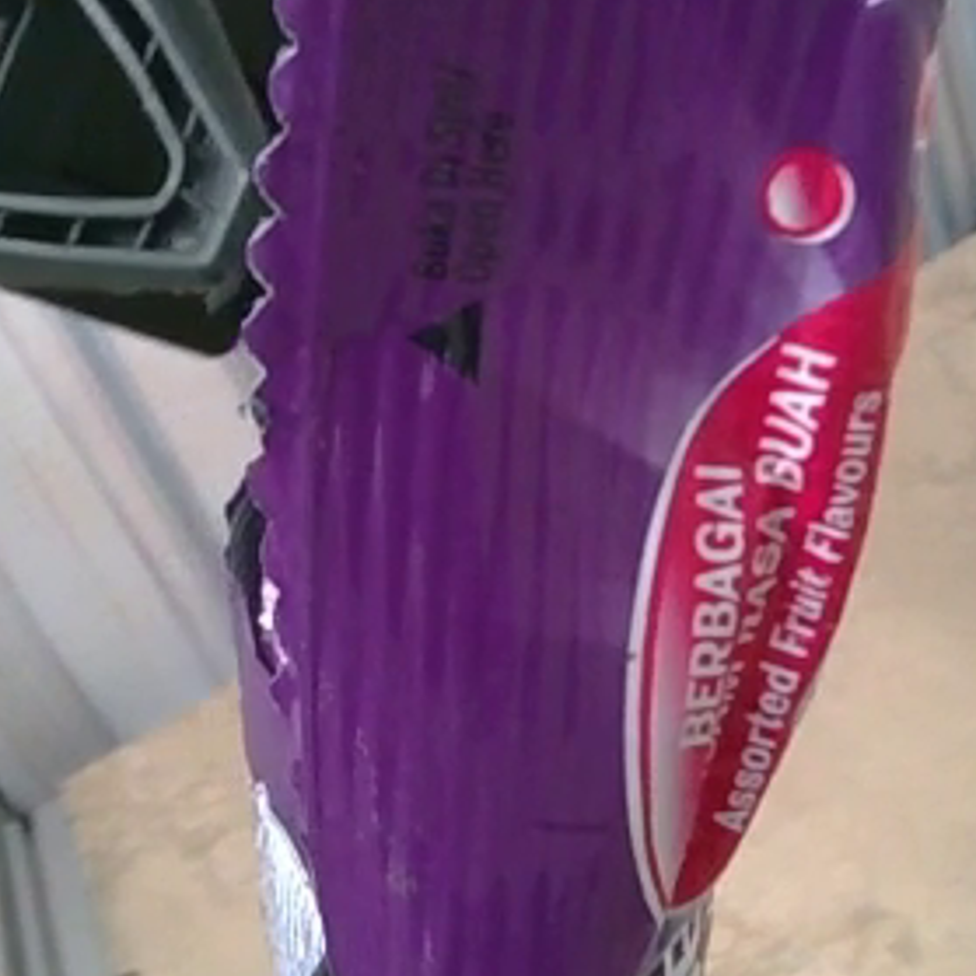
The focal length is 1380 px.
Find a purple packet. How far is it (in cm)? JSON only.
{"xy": [589, 250], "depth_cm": 6.5}
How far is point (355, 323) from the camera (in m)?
0.065
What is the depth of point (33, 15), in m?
0.198
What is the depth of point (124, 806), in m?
0.709
